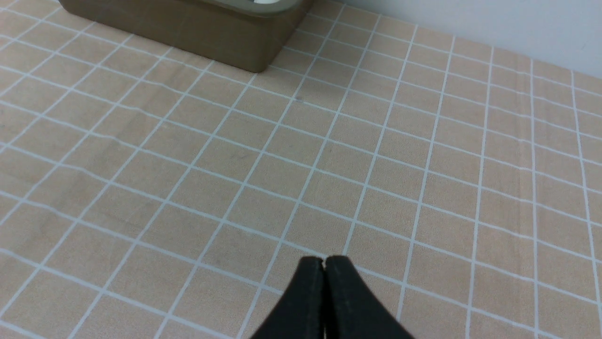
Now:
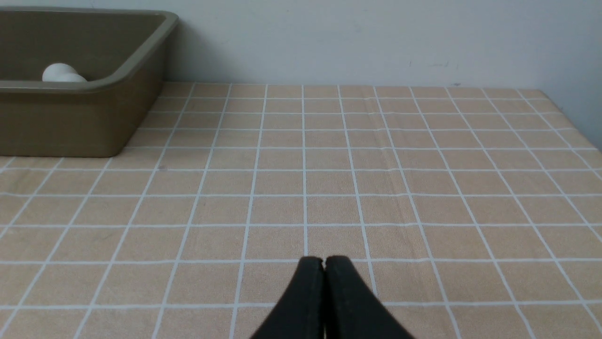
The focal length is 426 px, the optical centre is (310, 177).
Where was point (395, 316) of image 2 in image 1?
[483, 325]
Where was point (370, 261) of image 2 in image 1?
[475, 263]
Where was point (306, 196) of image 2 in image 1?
[428, 171]
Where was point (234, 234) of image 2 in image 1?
[352, 191]
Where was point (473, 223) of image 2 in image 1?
[590, 256]
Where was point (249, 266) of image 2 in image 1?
[359, 228]
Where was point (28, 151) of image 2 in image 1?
[186, 46]
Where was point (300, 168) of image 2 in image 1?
[428, 138]
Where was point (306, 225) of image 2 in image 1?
[421, 203]
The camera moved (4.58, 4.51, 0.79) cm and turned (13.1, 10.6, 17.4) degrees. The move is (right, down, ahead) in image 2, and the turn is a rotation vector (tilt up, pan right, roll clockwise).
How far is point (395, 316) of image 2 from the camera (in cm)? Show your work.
Match in image 1: (483, 325)
Lens distortion: small
Corrected for the turn = (483, 325) rotated by (-13.1, -10.6, -17.4) degrees = (461, 378)
Parallax in x = 461 - 395 = 66 px
Pixels from centre = 461 - 310 = 151 px
Depth = (focal length * move right - pixels from centre * move ahead) / parallax = (426 * 4.58 - 151 * 0.79) / 66 = (1951.08 - 119.29) / 66 = 1831.79 / 66 = 27.8 cm
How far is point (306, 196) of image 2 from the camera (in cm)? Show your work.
Match in image 1: (428, 171)
Lens distortion: small
Corrected for the turn = (428, 171) rotated by (-13.1, -10.6, -17.4) degrees = (356, 244)
Parallax in x = 356 - 306 = 50 px
Pixels from centre = 356 - 310 = 46 px
Depth = (focal length * move right - pixels from centre * move ahead) / parallax = (426 * 4.58 - 46 * 0.79) / 50 = (1951.08 - 36.34) / 50 = 1914.74 / 50 = 38.3 cm
